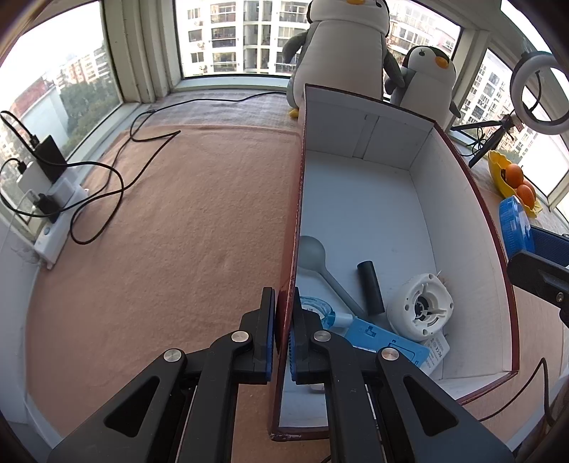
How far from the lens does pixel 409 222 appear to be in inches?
9.61

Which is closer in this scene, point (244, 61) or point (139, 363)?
point (139, 363)

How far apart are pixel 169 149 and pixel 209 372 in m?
0.327

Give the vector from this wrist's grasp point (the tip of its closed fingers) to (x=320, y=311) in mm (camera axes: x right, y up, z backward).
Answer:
(33, -26, -38)

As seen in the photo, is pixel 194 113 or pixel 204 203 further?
pixel 194 113

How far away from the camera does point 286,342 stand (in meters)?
0.082

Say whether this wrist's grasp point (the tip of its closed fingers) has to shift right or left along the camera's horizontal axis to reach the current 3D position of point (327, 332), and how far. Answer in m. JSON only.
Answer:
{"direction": "right", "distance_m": 0.019}

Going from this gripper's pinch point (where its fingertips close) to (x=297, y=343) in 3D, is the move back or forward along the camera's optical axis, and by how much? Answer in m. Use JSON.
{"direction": "back", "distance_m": 0.056}

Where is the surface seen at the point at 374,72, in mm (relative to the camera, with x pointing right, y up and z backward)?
(159, 274, -264)

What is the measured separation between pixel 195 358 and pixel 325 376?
0.160 feet

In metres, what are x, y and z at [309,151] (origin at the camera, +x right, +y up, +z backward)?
(0.042, 0.121, -0.294)

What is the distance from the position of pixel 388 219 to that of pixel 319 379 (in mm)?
225

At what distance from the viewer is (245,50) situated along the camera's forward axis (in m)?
0.362

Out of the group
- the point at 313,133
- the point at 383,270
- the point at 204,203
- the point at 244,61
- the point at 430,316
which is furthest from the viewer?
the point at 244,61

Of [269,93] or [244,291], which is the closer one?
[244,291]

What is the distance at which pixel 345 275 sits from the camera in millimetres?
205

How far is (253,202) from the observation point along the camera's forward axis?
243 mm

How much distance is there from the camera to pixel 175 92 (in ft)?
1.335

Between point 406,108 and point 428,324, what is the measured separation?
384 millimetres

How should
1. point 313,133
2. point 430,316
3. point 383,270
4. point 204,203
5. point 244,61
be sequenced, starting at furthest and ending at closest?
point 244,61 > point 313,133 > point 204,203 > point 383,270 > point 430,316

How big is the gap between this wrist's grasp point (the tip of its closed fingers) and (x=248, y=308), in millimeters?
67

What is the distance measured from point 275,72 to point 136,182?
15.36 inches

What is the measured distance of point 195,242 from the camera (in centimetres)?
21.3

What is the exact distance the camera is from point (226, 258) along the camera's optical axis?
0.207 m

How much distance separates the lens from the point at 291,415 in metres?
0.136

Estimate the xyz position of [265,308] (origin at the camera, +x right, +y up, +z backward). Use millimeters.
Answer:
(-6, -33, -96)

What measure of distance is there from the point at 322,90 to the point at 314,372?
26.7cm
